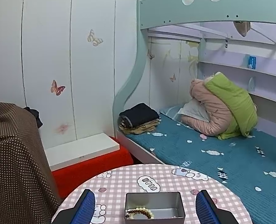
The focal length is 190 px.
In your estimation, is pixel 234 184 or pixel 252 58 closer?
pixel 234 184

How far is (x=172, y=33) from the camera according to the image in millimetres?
1885

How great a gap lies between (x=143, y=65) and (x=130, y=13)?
539 millimetres

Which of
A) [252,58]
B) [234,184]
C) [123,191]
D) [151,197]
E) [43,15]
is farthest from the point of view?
[252,58]

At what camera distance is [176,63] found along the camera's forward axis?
2.044 meters

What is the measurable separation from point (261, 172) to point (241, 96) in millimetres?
736

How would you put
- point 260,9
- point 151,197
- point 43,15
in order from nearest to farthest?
point 151,197, point 260,9, point 43,15

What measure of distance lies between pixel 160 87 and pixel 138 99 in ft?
0.964

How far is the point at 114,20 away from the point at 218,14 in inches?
36.19

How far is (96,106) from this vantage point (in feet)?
5.469

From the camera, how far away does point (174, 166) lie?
678 millimetres

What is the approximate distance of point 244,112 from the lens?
1.455 metres

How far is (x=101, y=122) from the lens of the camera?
1732mm

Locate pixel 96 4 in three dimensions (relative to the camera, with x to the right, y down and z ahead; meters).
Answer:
(-0.356, -0.941, 1.413)

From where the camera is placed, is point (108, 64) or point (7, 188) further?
point (108, 64)

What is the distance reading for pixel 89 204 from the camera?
106mm

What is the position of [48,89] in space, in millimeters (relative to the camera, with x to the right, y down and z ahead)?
(-715, -204, 1396)

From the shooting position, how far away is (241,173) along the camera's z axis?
3.389 ft

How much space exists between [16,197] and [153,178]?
2.112 ft

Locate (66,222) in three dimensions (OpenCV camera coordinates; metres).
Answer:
(-0.038, 0.055, 0.079)

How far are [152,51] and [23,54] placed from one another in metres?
1.197

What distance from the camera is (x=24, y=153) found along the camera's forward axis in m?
0.689
